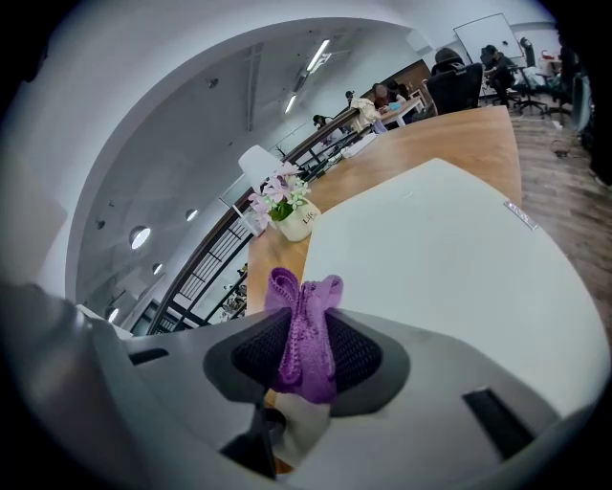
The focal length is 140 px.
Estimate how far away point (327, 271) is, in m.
0.170
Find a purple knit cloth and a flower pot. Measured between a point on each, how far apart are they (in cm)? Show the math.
Purple knit cloth: pixel (307, 369), depth ≈ 8.4 cm
Flower pot: pixel (296, 227), depth ≈ 38.9 cm
Offset across the image ≈ 13.4 cm
Depth offset = 38.9 - 8.4 = 30.5 cm
Distance = √(offset across the image² + depth offset²) = √(13.4² + 30.5²) = 33.3 cm
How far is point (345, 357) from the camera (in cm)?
7.9
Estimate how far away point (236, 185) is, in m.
5.330
